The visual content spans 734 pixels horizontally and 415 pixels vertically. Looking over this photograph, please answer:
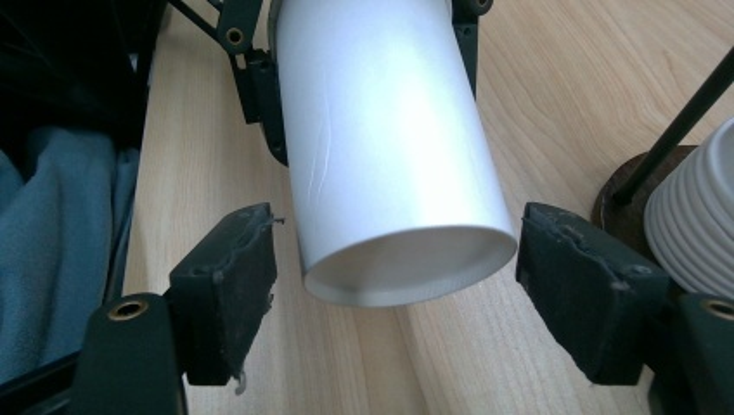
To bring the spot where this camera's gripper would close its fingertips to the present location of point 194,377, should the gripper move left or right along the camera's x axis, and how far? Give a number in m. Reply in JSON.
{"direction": "left", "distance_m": 0.040}

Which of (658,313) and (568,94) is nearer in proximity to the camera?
(658,313)

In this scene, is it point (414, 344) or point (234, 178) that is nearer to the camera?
point (414, 344)

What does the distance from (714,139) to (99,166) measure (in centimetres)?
30.6

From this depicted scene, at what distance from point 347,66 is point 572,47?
0.243 metres

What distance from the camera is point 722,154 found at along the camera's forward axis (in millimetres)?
134

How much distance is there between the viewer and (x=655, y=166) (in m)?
0.156

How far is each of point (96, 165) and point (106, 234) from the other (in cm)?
5.8

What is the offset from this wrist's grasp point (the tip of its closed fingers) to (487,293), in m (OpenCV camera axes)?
(0.048, 0.034, 0.064)

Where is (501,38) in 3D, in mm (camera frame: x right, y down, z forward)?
(97, -121, 269)

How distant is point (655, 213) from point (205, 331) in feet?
0.610

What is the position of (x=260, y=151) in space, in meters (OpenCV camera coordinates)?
(-0.066, -0.035, 0.236)

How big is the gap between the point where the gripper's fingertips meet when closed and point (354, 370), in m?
0.085

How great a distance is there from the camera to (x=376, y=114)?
0.076 m

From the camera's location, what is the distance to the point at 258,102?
12.9cm

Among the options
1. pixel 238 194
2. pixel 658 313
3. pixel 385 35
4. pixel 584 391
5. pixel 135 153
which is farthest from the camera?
pixel 135 153

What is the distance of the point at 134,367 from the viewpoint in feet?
0.172

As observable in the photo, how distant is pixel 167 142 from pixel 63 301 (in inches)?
4.72

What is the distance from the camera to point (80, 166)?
0.218m

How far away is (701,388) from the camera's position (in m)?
0.048

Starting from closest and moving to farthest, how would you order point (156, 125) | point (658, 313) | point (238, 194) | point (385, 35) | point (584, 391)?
point (658, 313) → point (385, 35) → point (584, 391) → point (238, 194) → point (156, 125)

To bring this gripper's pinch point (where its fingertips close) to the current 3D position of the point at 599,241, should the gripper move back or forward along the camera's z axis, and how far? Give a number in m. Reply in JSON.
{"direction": "back", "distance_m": 0.040}

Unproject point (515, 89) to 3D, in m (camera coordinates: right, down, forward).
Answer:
(0.096, -0.077, 0.243)

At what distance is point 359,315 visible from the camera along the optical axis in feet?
0.581

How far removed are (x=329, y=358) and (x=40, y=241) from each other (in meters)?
0.140

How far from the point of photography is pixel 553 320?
0.080 metres
